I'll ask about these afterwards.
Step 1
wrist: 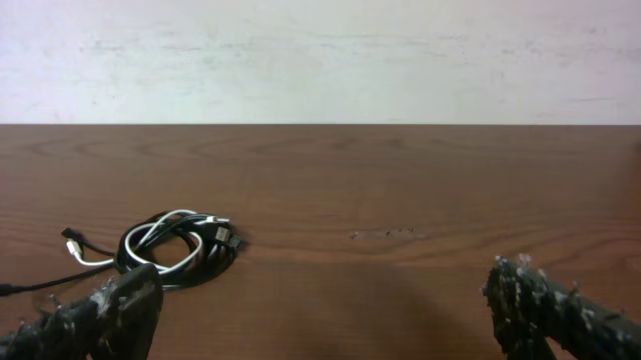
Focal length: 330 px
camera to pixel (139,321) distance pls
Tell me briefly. Depth: 83 mm.
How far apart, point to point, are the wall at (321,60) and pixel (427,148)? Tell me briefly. I get 223 mm.
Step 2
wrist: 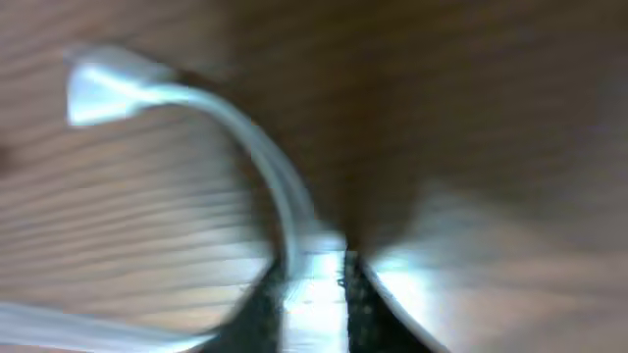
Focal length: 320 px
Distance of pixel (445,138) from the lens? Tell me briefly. That's 74 mm.
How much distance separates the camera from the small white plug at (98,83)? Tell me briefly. 78 mm.
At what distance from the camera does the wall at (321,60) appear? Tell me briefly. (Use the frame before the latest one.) I'd say 533 mm.
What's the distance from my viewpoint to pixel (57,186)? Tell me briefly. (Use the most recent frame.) Somewhere near 94 mm.
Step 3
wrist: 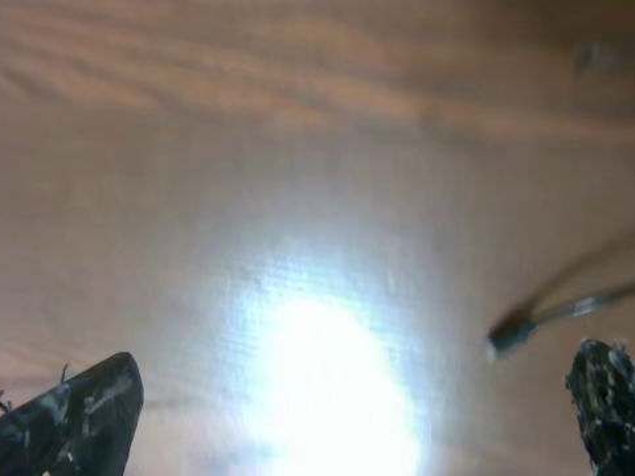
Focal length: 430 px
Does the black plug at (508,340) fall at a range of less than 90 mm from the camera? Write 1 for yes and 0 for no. 0
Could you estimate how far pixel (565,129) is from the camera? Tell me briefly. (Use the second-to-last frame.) It's roughly 70 mm from the lens.
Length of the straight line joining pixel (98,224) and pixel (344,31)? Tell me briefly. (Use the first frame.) Looks like 432 mm.
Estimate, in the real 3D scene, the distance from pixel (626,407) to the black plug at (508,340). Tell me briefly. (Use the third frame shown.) That's roughly 155 mm.
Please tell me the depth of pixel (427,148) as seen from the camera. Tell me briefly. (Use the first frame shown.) About 513 mm from the camera.
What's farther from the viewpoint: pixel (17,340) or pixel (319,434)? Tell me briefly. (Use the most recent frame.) Pixel (17,340) is further away.
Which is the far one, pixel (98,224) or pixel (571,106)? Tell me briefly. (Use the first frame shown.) My answer is pixel (571,106).
